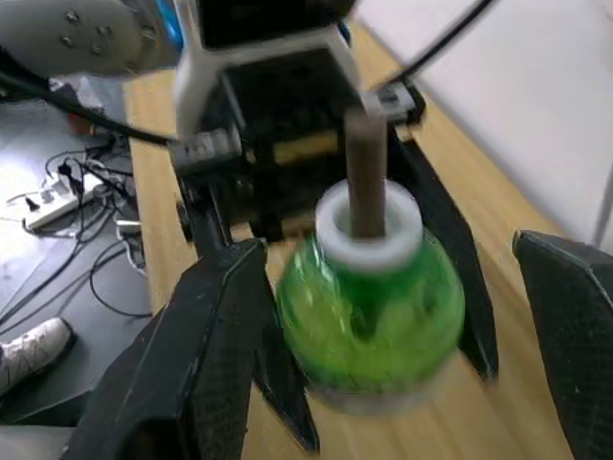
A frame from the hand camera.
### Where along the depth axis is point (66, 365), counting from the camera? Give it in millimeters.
1114

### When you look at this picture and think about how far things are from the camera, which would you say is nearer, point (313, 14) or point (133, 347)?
point (133, 347)

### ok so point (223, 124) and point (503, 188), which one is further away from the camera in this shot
point (503, 188)

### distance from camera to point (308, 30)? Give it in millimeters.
140

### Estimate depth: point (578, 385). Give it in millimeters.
76

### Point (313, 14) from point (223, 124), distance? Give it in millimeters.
44

